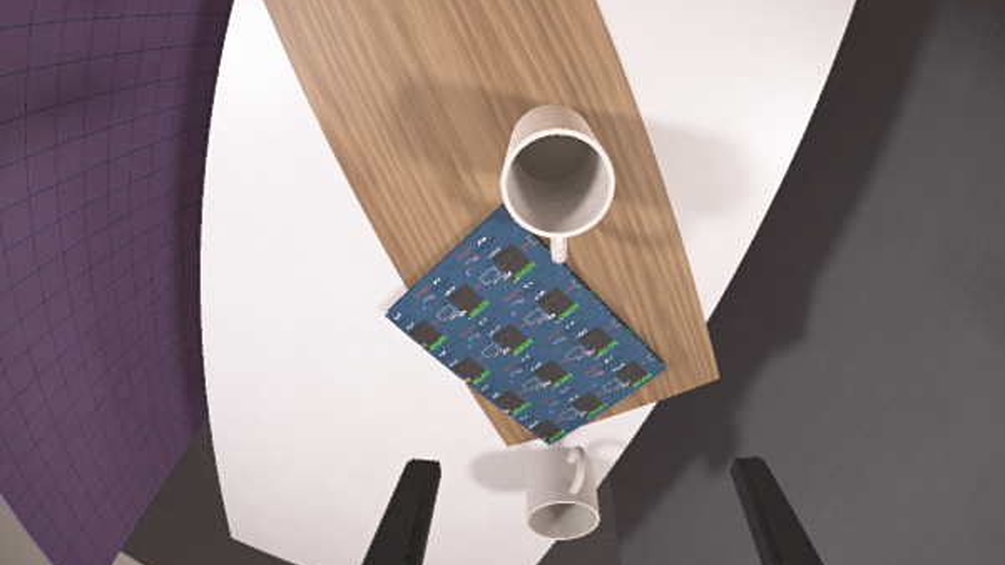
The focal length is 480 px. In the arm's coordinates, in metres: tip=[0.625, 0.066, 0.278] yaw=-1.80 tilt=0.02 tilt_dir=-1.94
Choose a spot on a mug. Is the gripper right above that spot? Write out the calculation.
Mug: pixel (556, 176)
Going straight down, the gripper lands at: (551, 157)
Gap right in the picture ≈ 0.004 m
Gap up in the picture ≈ -0.016 m
Picture right, in the arm's axes = (cos(yaw), sin(yaw)) = (cos(-1.80), sin(-1.80)) = (-0.227, -0.974)
Picture up, in the arm's axes = (-sin(yaw), cos(yaw)) = (0.974, -0.227)
Move = gap right × picture right + gap up × picture up = 0.004 × (-0.227, -0.974) + (-0.016) × (0.974, -0.227) = (-0.016, 0.000) m
New position = tip + move = (0.625, 0.066) + (-0.016, 0.000) = (0.609, 0.066) m
Length of the move = √((-0.016)² + 0.000²) = 0.016 m
Lined up (within 0.02 m)? 0.016 < 0.02, so yes
